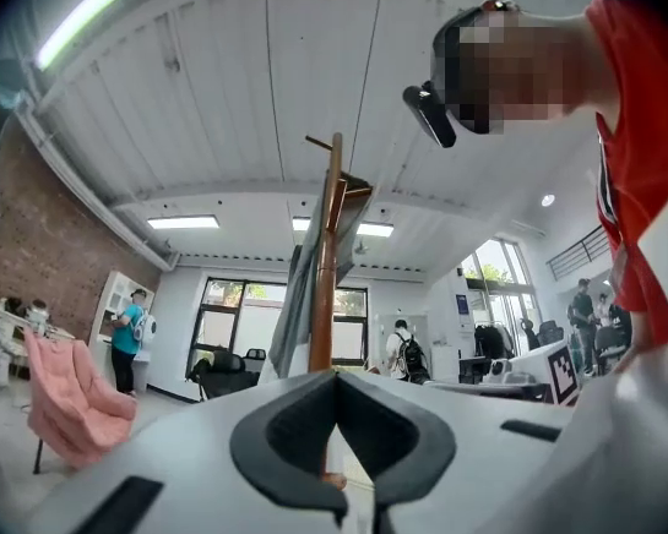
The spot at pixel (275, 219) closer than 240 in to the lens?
Yes.

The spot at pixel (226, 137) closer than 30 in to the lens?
No.

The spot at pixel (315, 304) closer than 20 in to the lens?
Yes.

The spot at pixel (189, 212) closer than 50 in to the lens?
No.

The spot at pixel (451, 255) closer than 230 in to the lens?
Yes.

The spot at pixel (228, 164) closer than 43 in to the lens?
No.

